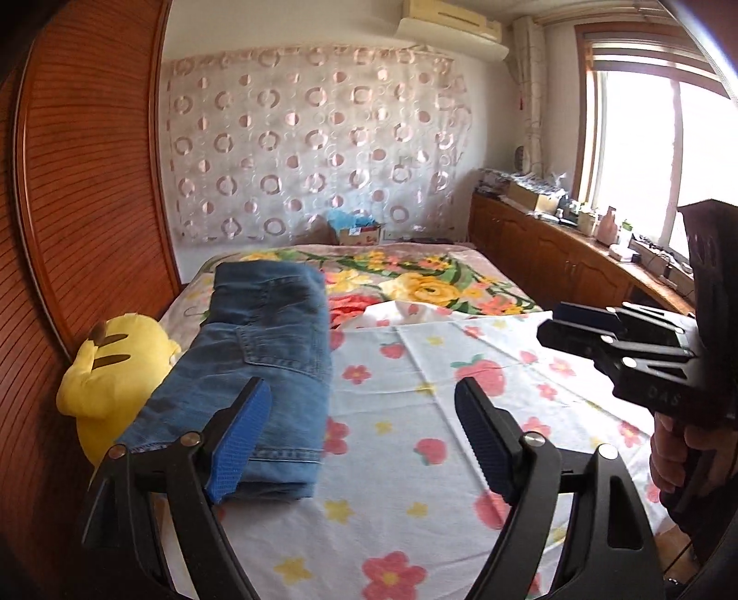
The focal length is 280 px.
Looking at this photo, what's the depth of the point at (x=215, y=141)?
Around 149.6 centimeters.
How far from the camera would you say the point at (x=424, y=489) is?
Around 23.0 centimeters.
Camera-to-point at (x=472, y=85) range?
Around 156.8 centimeters.
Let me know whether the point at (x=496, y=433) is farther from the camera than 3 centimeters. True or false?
True.
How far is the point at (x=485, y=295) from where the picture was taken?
Around 112.5 centimeters.
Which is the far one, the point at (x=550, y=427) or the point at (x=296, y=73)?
The point at (x=296, y=73).
